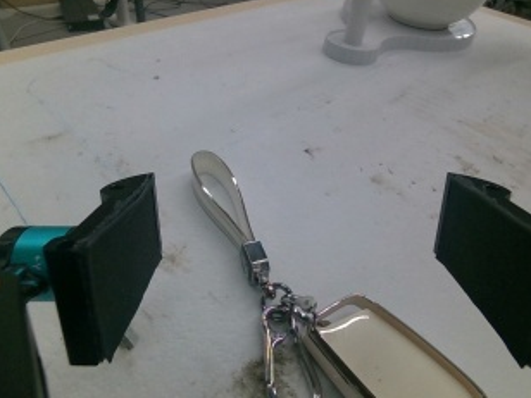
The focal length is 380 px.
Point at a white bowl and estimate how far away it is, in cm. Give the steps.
Pixel: (426, 6)
Endpoints: (383, 6), (480, 6)
Span in pixels = 480 − 383 = 97 px
True span ≈ 10.4 cm
Depth = focal length × true span ÷ span in pixels = 380 × 10.4 ÷ 97 = 40.7 cm
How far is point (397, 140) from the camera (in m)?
0.29
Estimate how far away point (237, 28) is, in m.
0.43
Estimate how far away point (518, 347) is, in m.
0.08
